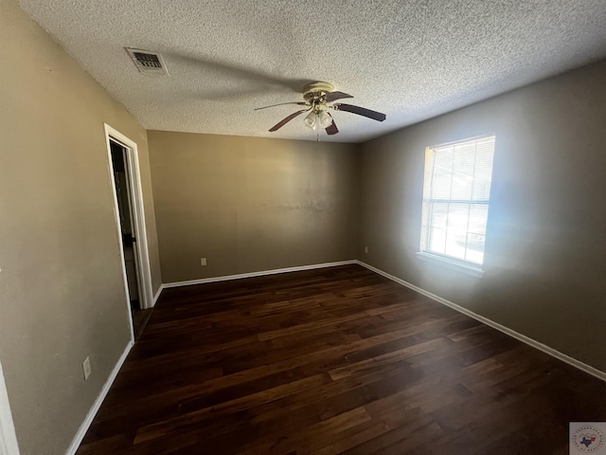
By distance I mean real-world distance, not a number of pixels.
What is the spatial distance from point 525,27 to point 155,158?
3.98 meters

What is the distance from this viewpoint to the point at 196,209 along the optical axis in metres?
3.66

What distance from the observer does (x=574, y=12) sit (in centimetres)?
125

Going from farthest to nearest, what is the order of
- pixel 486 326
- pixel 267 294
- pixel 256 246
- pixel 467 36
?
pixel 256 246, pixel 267 294, pixel 486 326, pixel 467 36

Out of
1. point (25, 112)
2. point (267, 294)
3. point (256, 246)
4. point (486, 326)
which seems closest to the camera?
point (25, 112)

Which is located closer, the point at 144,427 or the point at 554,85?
the point at 144,427

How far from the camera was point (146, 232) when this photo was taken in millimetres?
2980

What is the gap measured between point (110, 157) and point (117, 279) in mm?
1026

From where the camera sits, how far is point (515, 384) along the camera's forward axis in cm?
174

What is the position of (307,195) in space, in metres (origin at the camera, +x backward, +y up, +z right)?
(-4.29, 0.58, 0.08)

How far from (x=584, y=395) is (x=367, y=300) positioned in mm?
1878

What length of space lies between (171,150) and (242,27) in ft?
8.67

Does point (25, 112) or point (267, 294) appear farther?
point (267, 294)

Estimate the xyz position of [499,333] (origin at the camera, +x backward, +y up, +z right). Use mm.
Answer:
(-2375, -1067, 1986)

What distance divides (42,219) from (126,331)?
54.6 inches

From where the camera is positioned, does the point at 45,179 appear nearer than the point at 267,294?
Yes

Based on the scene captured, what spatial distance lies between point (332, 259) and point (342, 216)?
86 cm

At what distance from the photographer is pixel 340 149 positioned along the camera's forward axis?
4379 millimetres

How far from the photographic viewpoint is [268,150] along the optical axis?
154 inches

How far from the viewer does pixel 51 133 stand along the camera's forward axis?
129cm

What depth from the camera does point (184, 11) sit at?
47.4 inches

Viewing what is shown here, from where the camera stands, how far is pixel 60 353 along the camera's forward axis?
4.13ft

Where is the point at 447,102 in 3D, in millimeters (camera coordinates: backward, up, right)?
(-2484, 1317, 1527)
